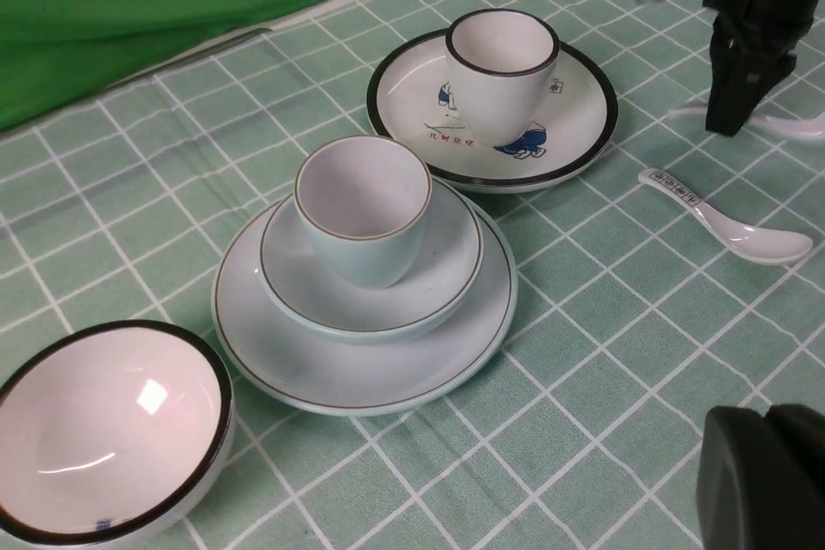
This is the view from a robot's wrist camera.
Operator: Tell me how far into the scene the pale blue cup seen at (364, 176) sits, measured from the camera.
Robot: Its depth is about 39.7 centimetres.
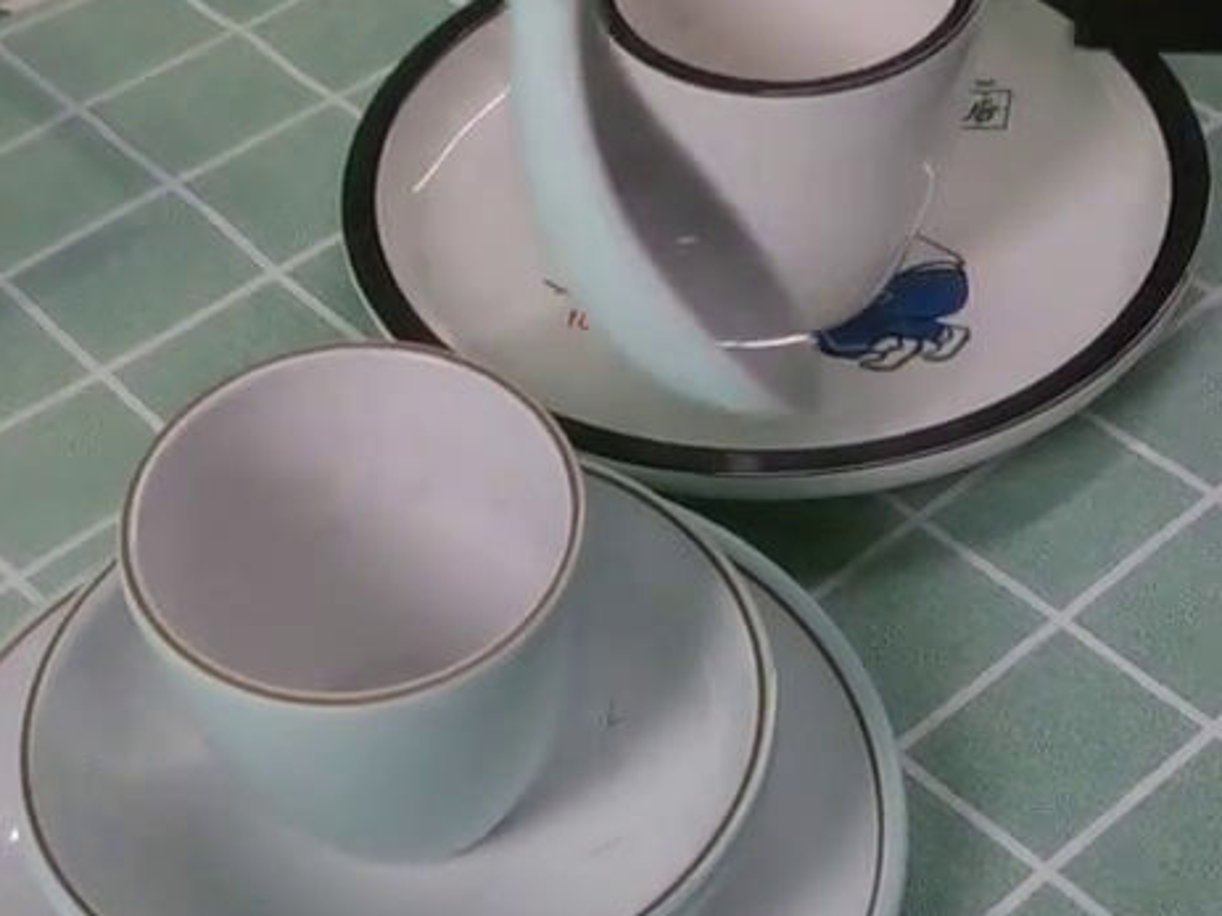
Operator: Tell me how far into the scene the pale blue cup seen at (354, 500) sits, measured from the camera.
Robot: Its depth is about 40.3 centimetres.
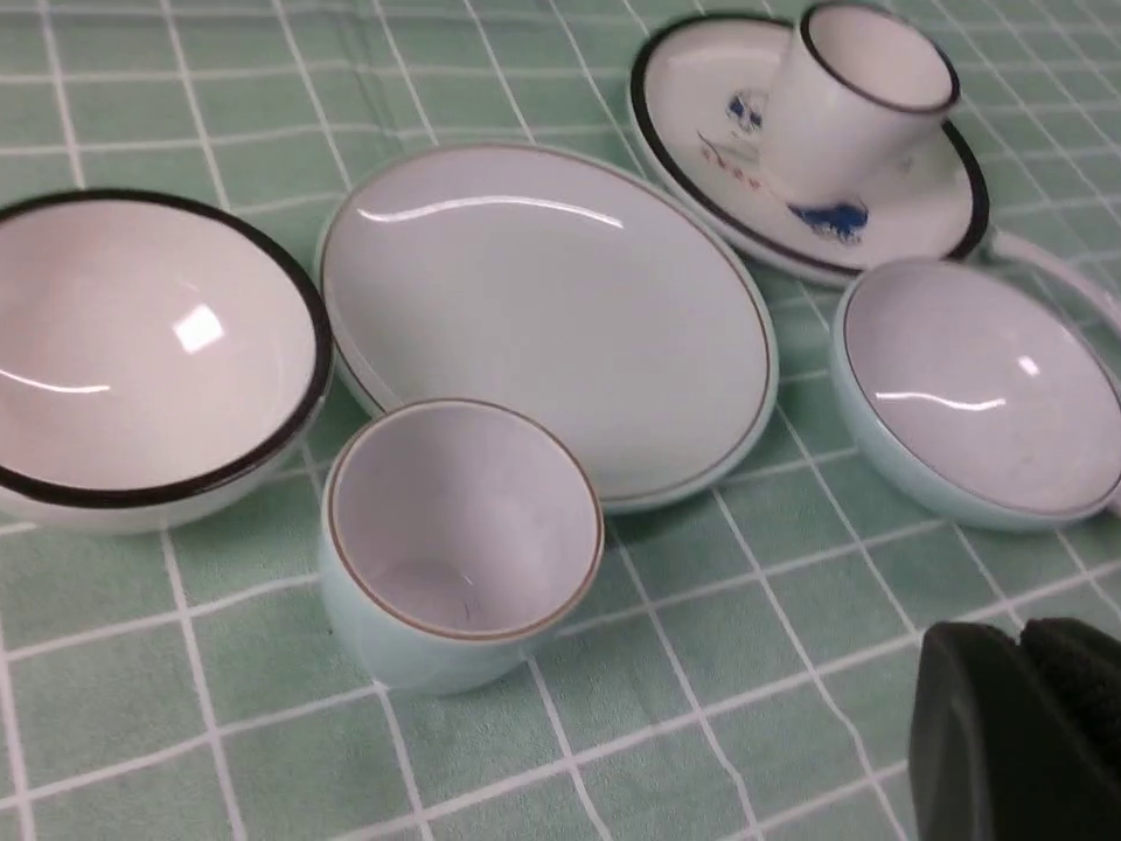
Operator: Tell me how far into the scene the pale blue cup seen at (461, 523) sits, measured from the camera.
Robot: Its depth is about 32.2 centimetres.
